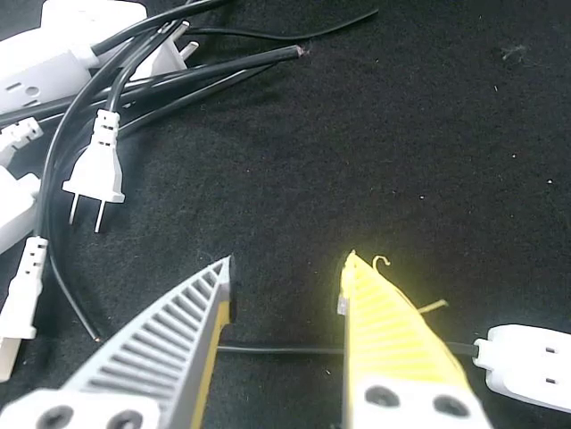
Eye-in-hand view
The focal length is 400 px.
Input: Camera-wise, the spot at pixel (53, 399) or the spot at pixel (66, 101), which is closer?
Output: The spot at pixel (53, 399)
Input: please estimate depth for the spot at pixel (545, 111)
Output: Approximately 239 millimeters
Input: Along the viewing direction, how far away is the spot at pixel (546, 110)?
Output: Approximately 239 millimeters
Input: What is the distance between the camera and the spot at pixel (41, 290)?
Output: Approximately 164 millimeters
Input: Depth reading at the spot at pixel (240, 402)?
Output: Approximately 165 millimeters
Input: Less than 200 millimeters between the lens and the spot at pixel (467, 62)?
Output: No
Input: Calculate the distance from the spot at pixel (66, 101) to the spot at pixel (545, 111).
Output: Approximately 261 millimeters
